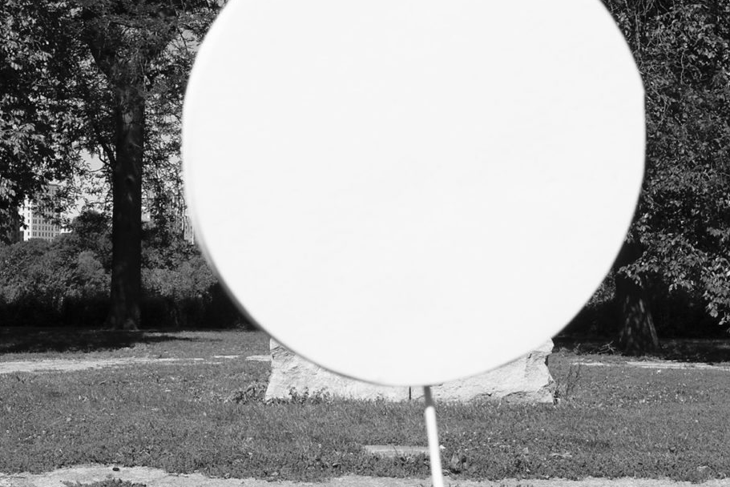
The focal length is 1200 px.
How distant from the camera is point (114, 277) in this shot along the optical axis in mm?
28647

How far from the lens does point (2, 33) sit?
19.4m

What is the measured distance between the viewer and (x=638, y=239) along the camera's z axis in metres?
18.9

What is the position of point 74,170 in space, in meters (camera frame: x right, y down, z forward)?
(-5.23, -1.32, 21.78)

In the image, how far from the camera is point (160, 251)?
141 ft

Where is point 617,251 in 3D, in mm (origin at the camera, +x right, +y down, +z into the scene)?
(450, 14, 2123)

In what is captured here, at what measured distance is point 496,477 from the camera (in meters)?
7.79

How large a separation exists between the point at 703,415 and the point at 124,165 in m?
18.9

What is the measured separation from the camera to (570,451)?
28.8ft

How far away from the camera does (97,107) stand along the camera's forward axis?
2274cm

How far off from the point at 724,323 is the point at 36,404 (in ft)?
37.6

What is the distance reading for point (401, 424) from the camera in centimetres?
1004

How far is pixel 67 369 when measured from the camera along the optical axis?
16.5m

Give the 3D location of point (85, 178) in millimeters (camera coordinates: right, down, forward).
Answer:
(-7349, -1717, 31717)
